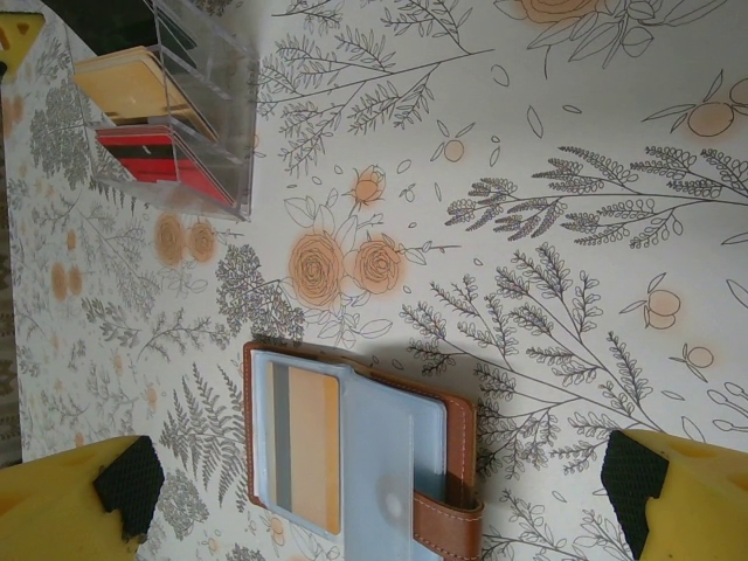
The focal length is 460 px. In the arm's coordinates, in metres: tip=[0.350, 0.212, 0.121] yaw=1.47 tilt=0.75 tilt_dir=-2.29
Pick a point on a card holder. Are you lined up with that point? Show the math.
Card holder: pixel (462, 433)
Where the gripper would land, going straight down: (544, 361)
Gap right in the picture: about -0.024 m
Gap up in the picture: about -0.027 m
Picture right, in the arm's axes = (cos(yaw), sin(yaw)) = (cos(1.47), sin(1.47)) = (0.101, 0.995)
Picture up, in the arm's axes = (-sin(yaw), cos(yaw)) = (-0.995, 0.101)
Move = gap right * picture right + gap up * picture up = -0.024 * (0.101, 0.995) + (-0.027) * (-0.995, 0.101) = (0.024, -0.027) m
Target = tip + move = (0.350, 0.212) + (0.024, -0.027) = (0.374, 0.185) m
Distance to move = sqrt(0.024^2 + (-0.027)^2) = 0.036 m
Lined up (within 0.02 m)? 0.036 >= 0.02, so no
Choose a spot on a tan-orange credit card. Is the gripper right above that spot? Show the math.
Tan-orange credit card: pixel (310, 444)
Where the gripper would land, going straight down: (544, 361)
Gap right in the picture: about -0.118 m
Gap up in the picture: about -0.056 m
Picture right, in the arm's axes = (cos(yaw), sin(yaw)) = (cos(1.47), sin(1.47)) = (0.101, 0.995)
Picture up, in the arm's axes = (-sin(yaw), cos(yaw)) = (-0.995, 0.101)
Move = gap right * picture right + gap up * picture up = -0.118 * (0.101, 0.995) + (-0.056) * (-0.995, 0.101) = (0.044, -0.123) m
Target = tip + move = (0.350, 0.212) + (0.044, -0.123) = (0.394, 0.089) m
Distance to move = sqrt(0.044^2 + (-0.123)^2) = 0.131 m
Lined up (within 0.02 m)? 0.131 >= 0.02, so no
